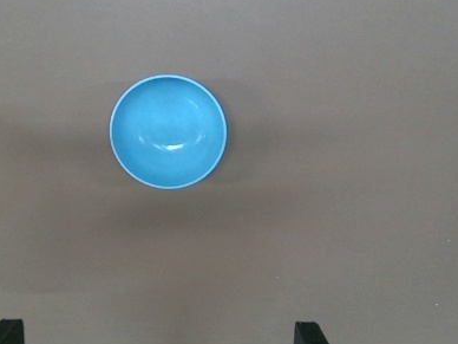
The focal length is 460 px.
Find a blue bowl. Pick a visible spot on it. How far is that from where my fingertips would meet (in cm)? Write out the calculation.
Where the fingertips would meet: pixel (161, 331), depth ≈ 16.4 cm
Blue bowl: pixel (167, 121), depth ≈ 56.0 cm
Forward = object depth - fingertip depth = 56.0 - 16.4 = 39.6 cm
Right of the fingertips ≈ -1.8 cm
Down from the fingertips ≈ -10.8 cm
Total distance = sqrt(forward^2 + right^2 + down^2) = sqrt(39.6^2 + (-1.8)^2 + (-10.8)^2) = 41.1 cm
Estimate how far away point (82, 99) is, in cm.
56.6
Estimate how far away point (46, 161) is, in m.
0.590
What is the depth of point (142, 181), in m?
0.550
